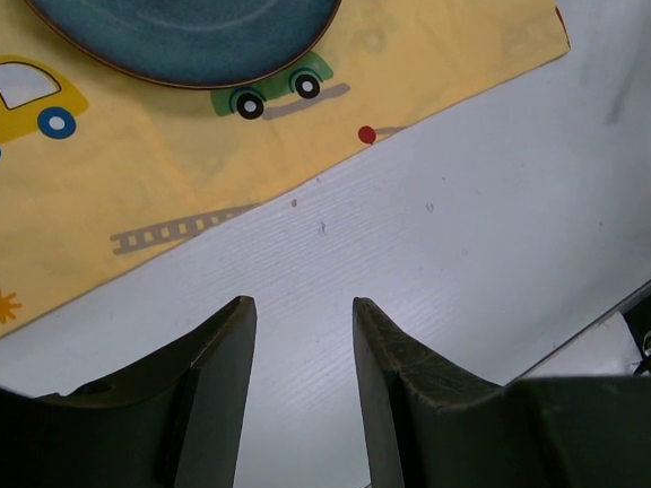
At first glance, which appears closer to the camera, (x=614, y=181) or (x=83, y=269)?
(x=83, y=269)

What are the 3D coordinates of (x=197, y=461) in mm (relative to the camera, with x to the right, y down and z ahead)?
(-24, 40, 80)

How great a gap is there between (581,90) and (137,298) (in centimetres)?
40.9

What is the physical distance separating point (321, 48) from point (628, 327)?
365 millimetres

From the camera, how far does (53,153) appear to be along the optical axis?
257 millimetres

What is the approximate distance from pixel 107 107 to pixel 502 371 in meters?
0.345

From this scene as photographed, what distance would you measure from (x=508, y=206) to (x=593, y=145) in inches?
4.53

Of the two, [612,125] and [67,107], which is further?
[612,125]

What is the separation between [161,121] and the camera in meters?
0.279

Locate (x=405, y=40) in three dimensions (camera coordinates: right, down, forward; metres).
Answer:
(0.061, -0.156, 0.343)

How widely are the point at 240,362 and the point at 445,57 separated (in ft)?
1.041

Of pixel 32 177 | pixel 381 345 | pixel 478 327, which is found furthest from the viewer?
pixel 478 327

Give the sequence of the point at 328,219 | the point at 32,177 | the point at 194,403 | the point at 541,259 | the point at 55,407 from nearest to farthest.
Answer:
the point at 55,407
the point at 194,403
the point at 32,177
the point at 328,219
the point at 541,259

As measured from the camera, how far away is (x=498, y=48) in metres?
0.372

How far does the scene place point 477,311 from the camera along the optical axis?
13.89 inches

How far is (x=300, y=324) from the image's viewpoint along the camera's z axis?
0.304 m

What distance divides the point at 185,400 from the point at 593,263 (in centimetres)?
41.8

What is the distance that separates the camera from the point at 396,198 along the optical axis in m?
0.334

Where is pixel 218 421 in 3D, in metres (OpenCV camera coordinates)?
(-0.024, 0.039, 0.096)

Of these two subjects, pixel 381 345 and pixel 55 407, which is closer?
pixel 55 407

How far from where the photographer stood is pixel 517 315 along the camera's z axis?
36.5 centimetres

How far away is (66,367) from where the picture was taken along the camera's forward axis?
0.837ft

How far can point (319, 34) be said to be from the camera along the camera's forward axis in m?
0.290
